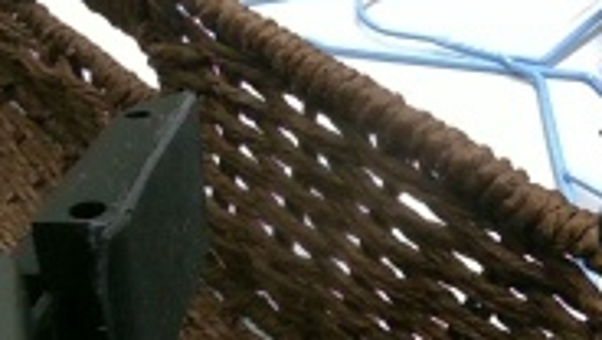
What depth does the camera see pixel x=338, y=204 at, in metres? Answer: 0.172 metres.
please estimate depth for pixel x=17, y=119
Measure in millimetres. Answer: 309 millimetres.
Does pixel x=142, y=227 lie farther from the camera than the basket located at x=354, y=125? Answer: No.
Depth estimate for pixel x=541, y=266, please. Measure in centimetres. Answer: 13.3 centimetres.
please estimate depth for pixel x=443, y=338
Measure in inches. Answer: 6.5 inches.
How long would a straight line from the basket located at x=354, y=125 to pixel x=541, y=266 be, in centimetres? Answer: 5.0 centimetres.
